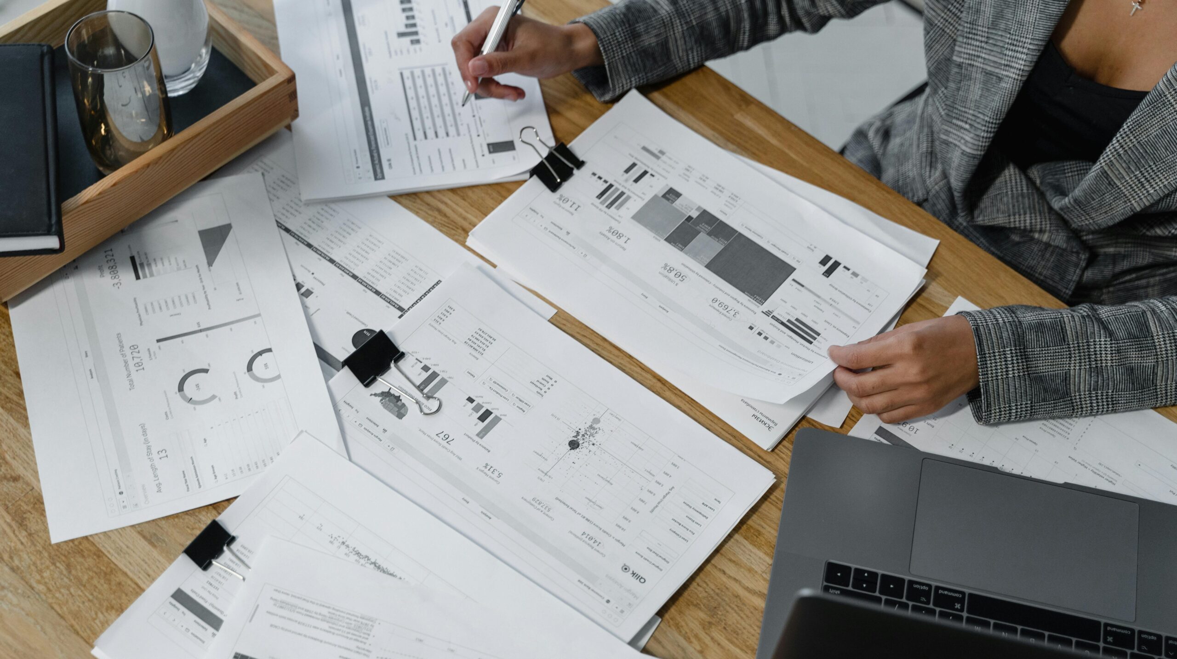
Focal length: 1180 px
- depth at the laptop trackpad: 0.672 m
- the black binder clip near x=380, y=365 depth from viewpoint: 0.711 m
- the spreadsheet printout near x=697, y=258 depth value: 0.772 m
